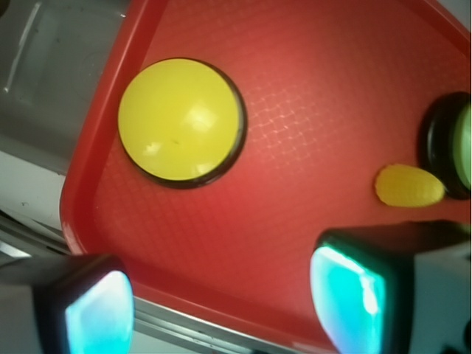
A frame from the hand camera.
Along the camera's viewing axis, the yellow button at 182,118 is 133 mm out.
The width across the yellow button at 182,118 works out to 75 mm.
